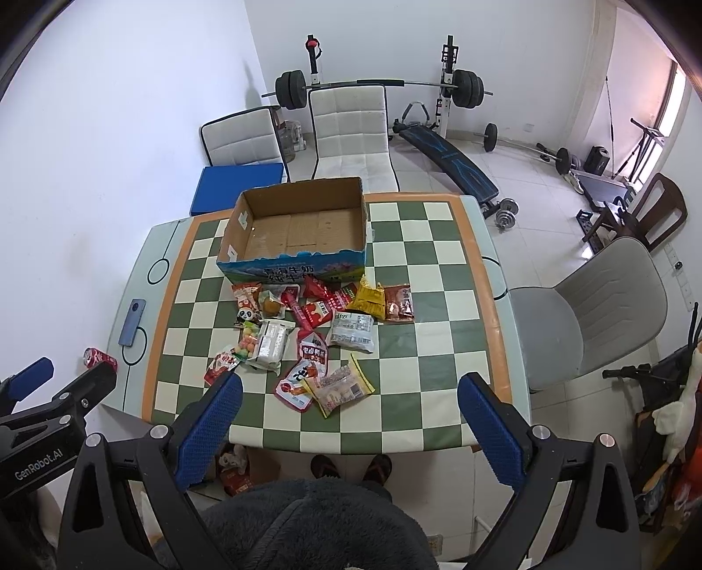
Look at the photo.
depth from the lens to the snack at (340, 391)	47 centimeters
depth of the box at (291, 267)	53 centimeters
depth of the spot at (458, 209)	69 centimeters
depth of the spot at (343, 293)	58 centimeters
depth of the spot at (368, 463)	102 centimeters
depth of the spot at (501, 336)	52 centimeters
